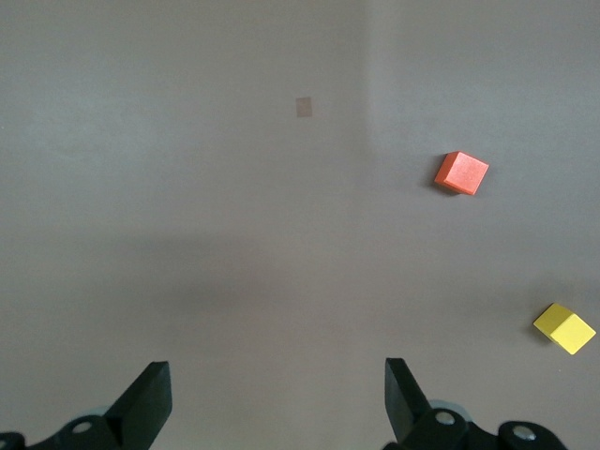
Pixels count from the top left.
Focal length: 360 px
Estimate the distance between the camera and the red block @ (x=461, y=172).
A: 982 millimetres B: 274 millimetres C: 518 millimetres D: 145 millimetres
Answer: C
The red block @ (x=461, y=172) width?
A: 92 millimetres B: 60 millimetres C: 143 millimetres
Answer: B
